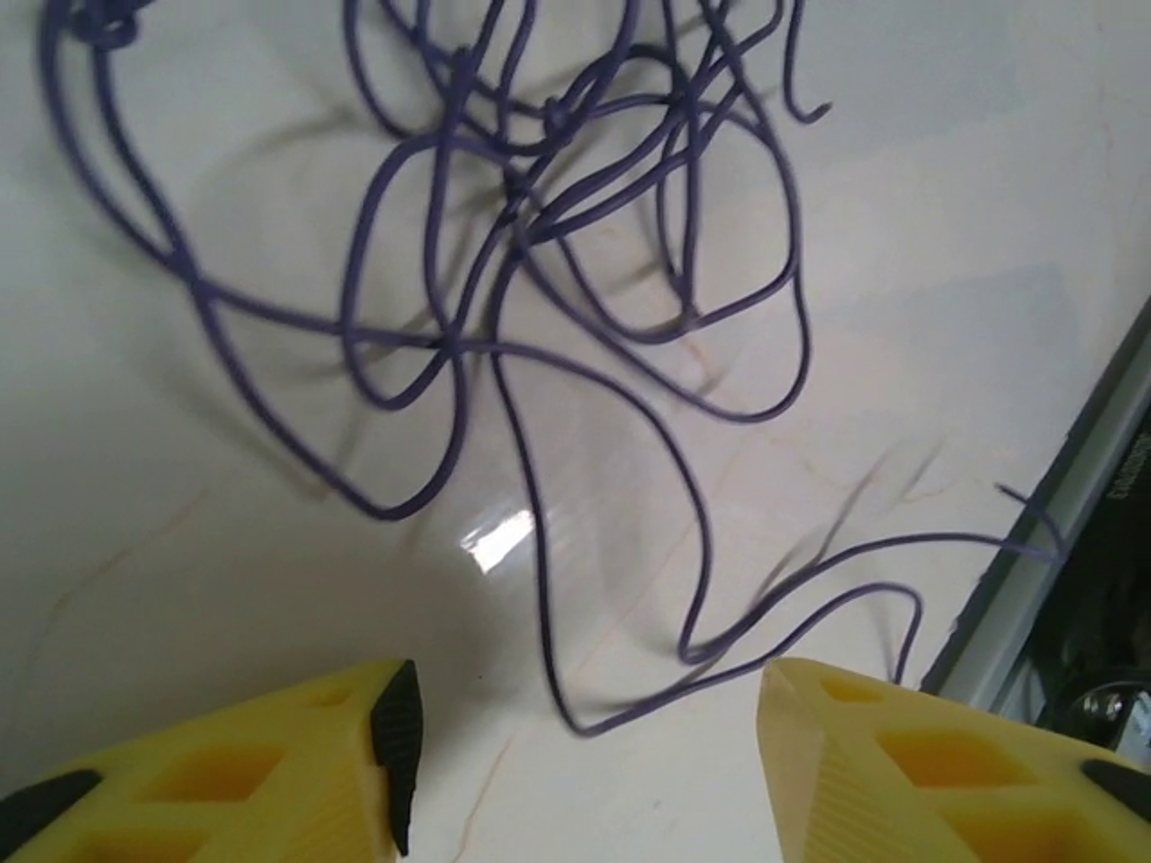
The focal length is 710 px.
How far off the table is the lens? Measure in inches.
around 3.8 in
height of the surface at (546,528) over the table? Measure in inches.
around 0.0 in
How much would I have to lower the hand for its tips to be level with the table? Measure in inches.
around 0.9 in
